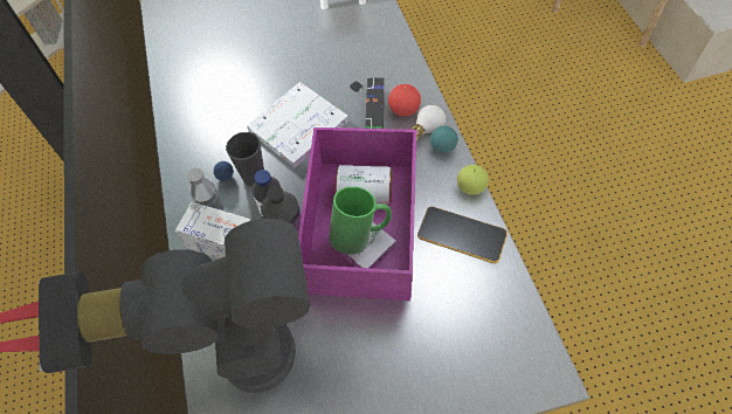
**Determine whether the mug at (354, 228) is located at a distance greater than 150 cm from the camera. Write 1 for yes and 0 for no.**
0

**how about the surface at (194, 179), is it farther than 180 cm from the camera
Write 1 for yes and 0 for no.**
0

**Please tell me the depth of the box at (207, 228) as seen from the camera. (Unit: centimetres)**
110 cm

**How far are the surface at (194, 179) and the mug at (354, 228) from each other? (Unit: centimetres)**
31 cm

